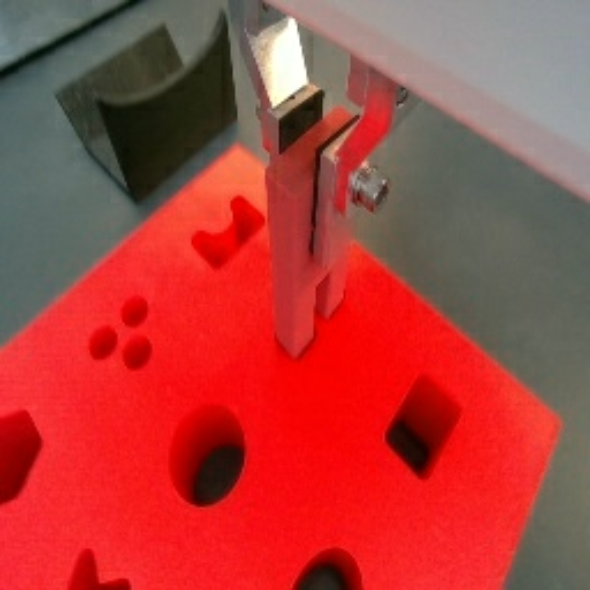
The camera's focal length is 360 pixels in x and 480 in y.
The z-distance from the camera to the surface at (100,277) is 21 cm.
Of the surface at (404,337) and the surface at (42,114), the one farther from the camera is the surface at (42,114).
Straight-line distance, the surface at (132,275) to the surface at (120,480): 9 cm.
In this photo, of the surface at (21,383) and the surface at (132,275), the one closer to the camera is the surface at (21,383).
